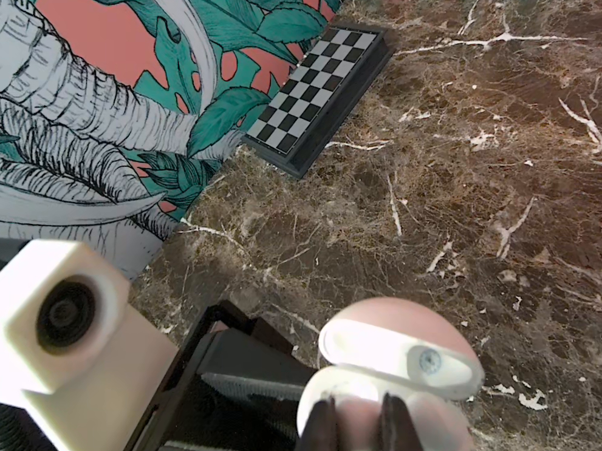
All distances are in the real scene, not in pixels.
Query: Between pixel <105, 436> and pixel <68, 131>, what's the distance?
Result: 53.9 cm
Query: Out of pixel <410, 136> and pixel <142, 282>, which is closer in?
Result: pixel <410, 136>
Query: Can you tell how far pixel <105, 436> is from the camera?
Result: 16.3 cm
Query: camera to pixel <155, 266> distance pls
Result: 67.5 cm
